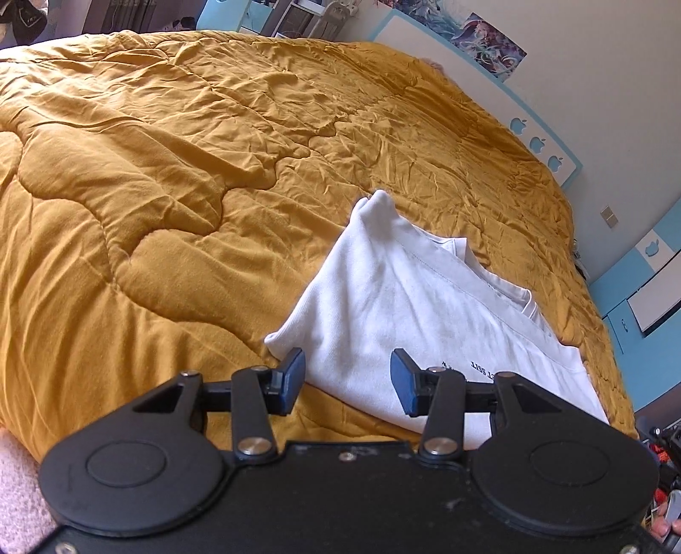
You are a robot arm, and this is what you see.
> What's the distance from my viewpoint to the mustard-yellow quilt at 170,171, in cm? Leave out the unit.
20.3
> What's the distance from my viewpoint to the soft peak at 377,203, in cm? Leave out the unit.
35.8
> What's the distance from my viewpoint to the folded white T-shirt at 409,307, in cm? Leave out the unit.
26.7
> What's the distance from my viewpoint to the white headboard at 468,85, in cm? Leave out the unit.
155.8
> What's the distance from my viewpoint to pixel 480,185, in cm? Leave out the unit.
95.1
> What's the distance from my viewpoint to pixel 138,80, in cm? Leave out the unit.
28.2
